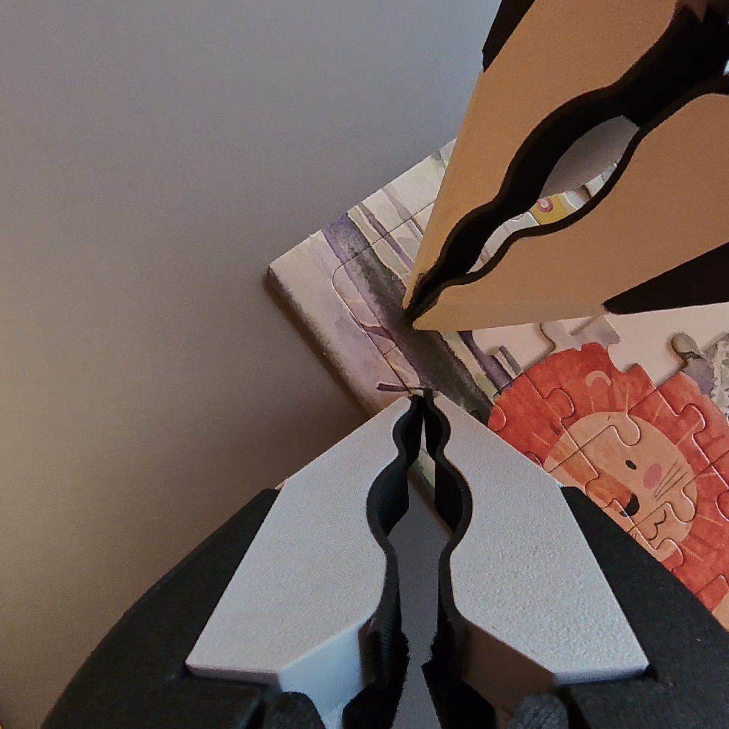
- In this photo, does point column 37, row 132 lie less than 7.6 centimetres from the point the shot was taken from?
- no
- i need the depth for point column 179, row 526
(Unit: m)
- Approximately 0.152 metres.
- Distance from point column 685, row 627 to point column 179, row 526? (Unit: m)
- Approximately 0.138 metres.
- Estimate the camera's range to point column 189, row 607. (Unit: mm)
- I'd say 72 millimetres.
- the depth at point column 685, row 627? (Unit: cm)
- Around 5.8 centimetres.
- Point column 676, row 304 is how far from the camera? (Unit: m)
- 0.092 metres or so.
